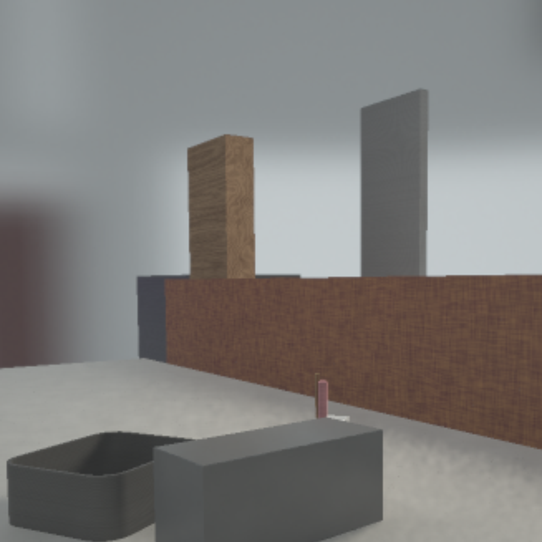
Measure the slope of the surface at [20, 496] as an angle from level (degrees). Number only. 90
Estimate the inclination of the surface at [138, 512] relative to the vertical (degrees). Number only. 0
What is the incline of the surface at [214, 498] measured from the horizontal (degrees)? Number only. 90
